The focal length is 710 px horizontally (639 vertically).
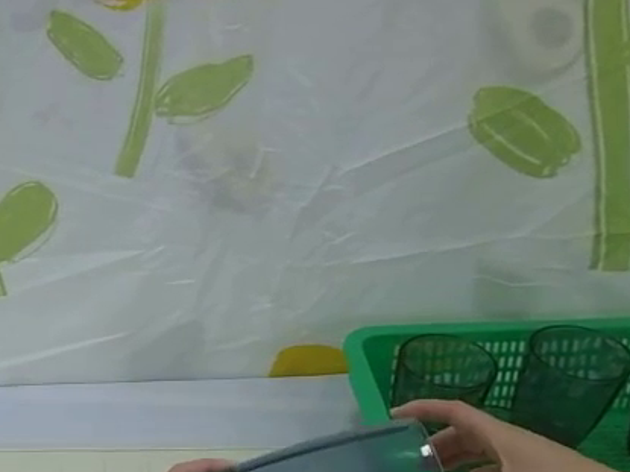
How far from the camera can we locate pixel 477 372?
621 mm

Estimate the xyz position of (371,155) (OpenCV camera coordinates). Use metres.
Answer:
(0.046, -0.078, 0.686)

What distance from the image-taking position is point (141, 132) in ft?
2.057

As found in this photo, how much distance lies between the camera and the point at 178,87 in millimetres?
615

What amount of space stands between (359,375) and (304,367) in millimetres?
164

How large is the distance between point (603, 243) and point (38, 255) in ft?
1.777

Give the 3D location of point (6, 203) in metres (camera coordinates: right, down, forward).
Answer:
(-0.281, -0.037, 0.624)

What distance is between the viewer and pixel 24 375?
2.351ft

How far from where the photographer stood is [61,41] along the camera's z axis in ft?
1.880

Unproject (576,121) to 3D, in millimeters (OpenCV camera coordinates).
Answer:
(217, -106, 720)

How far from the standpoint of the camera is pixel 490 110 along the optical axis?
694mm

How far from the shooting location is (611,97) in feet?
2.342

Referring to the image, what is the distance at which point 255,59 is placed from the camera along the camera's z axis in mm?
623

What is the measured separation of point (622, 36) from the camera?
68.8cm
